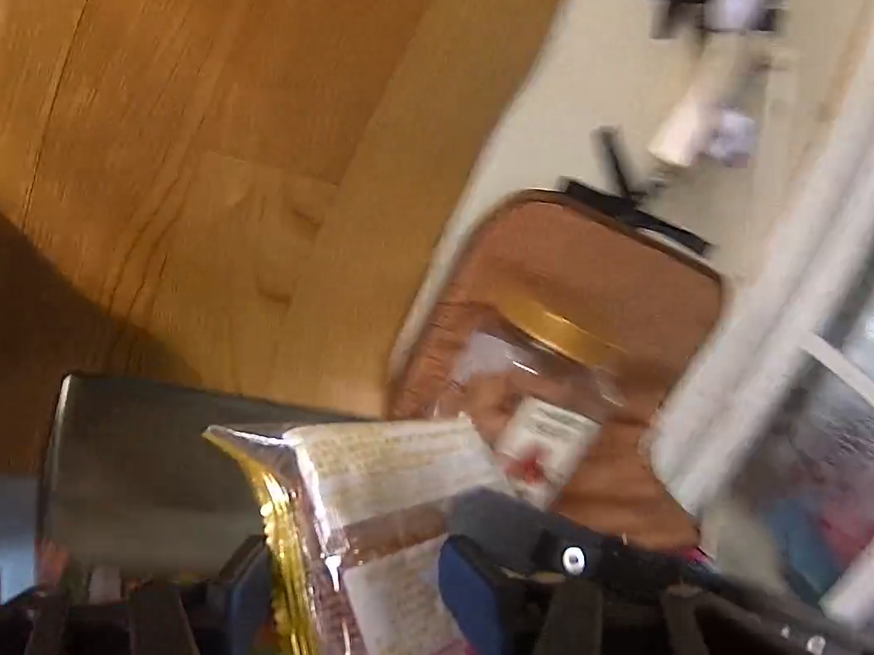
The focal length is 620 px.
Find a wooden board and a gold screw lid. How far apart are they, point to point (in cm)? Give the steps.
Wooden board: at (216, 82), depth ~ 28.2 cm
Gold screw lid: at (518, 306), depth ~ 36.9 cm
Gap across the image ~ 20.2 cm
Depth gap = 36.9 - 28.2 = 8.7 cm
Total distance = sqrt(gap across the image**2 + depth gap**2) = sqrt(20.2**2 + 8.7**2) = 22.0 cm
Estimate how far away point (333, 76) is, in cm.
30.3
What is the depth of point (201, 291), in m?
0.357
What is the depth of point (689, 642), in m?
0.074
